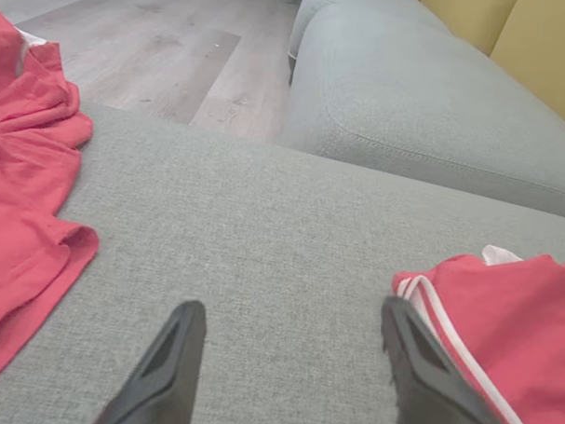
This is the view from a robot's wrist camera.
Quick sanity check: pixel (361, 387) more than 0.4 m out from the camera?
Nope.

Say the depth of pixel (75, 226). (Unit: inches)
9.3

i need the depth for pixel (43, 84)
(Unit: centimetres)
34.4

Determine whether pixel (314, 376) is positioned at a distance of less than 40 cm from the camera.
Yep.

